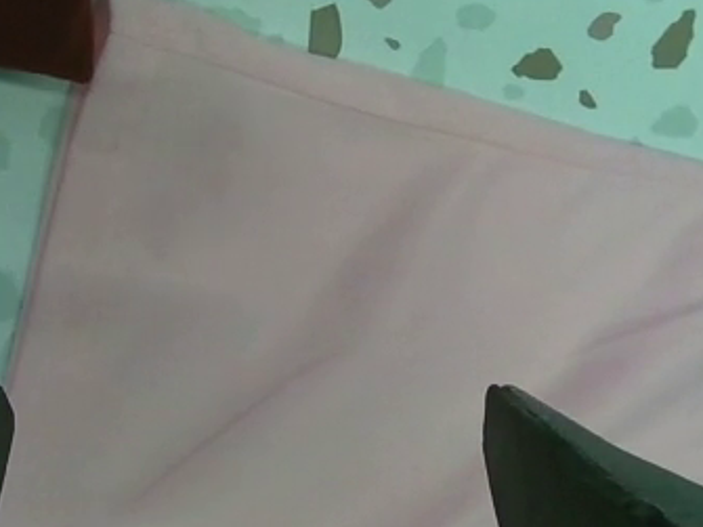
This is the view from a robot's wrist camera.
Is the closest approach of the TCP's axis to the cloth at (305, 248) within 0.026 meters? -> No.
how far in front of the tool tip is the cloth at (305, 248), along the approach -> Roughly 9.6 centimeters.
